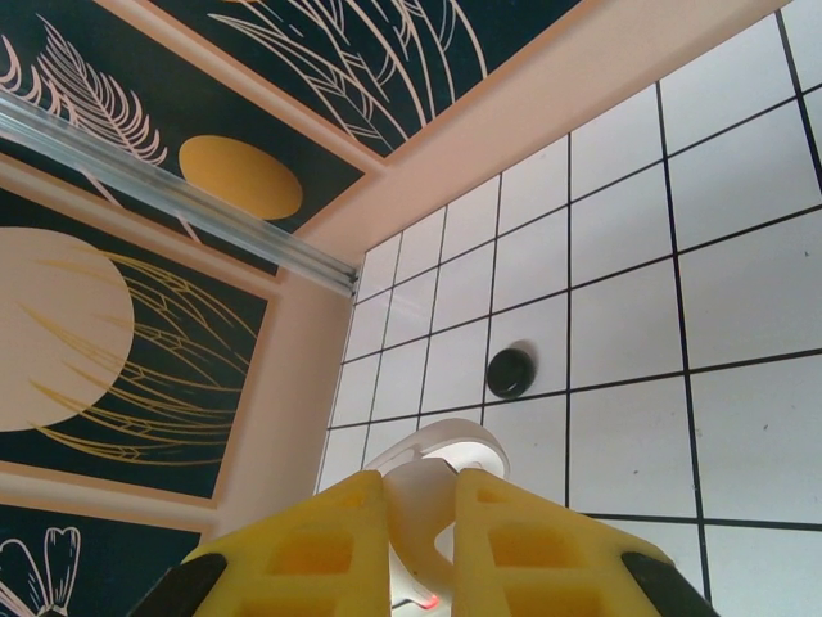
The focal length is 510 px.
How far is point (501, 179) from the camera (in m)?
0.629
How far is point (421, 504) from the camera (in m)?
0.094
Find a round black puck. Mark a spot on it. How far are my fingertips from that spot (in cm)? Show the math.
Where the fingertips would meet: at (421, 501), depth ~ 9.3 cm
Round black puck: at (509, 375), depth ~ 47.7 cm
Ahead = object depth - fingertip depth = 47.7 - 9.3 = 38.4 cm
Right of the fingertips ~ 9.0 cm
Down from the fingertips ~ 2.4 cm
Distance = sqrt(ahead**2 + right**2 + down**2) = sqrt(38.4**2 + 9.0**2 + 2.4**2) = 39.5 cm
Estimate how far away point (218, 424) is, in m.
0.720
